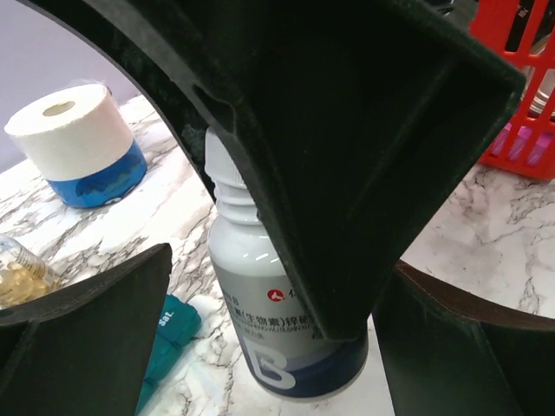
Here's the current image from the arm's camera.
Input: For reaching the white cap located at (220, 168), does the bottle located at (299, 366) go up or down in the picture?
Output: Up.
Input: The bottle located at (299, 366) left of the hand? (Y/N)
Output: N.
